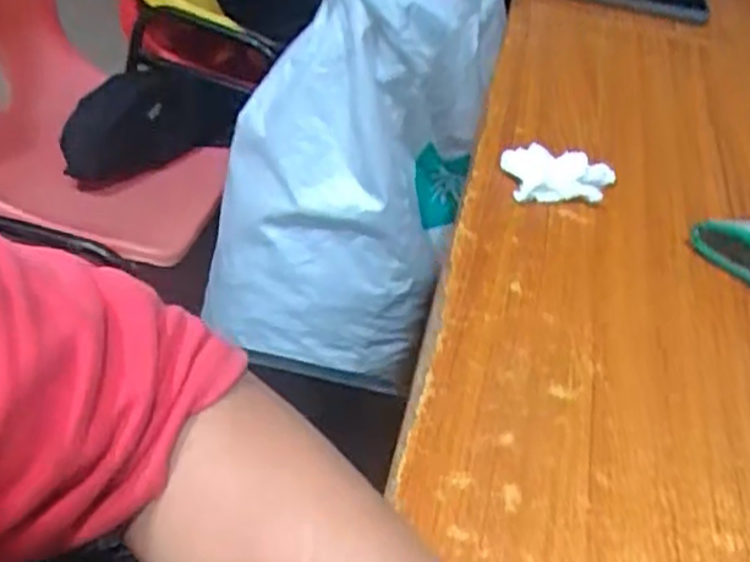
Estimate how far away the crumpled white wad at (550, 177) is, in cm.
54.1
